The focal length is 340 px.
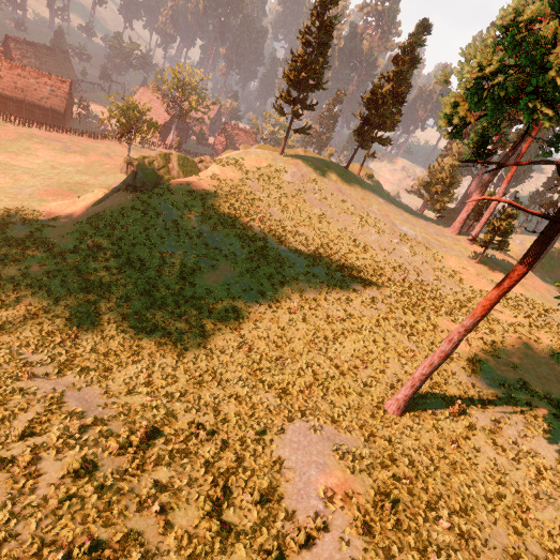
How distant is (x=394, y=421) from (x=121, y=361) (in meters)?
13.2

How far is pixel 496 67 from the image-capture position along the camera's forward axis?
7943mm

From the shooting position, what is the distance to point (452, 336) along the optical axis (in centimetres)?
1360

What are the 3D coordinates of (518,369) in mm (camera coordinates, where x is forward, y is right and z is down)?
(20221, 13955, 5255)

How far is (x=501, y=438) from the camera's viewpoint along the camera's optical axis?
1532 centimetres

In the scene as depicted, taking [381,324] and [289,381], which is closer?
[289,381]

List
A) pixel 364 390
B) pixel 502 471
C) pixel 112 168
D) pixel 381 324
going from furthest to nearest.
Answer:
pixel 112 168
pixel 381 324
pixel 364 390
pixel 502 471

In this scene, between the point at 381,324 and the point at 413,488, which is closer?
the point at 413,488

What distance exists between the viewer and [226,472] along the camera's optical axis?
37.7 feet

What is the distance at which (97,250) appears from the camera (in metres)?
24.6

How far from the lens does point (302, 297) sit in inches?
885

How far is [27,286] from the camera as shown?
20670mm

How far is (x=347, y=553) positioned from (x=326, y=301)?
1429 cm

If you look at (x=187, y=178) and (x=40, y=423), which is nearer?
(x=40, y=423)

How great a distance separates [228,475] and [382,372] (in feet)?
32.7

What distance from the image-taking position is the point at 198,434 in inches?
512

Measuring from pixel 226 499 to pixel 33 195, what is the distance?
3727 centimetres

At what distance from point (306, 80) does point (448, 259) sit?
2433 centimetres

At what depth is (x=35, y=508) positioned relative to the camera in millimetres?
8842

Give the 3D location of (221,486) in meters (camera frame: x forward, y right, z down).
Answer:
(10.59, -1.84, 6.44)

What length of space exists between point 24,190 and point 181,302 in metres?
27.7

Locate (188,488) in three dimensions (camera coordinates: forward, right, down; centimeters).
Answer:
(1070, -287, 659)

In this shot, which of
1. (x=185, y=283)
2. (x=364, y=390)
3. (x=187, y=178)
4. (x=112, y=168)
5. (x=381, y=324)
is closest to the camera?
(x=364, y=390)
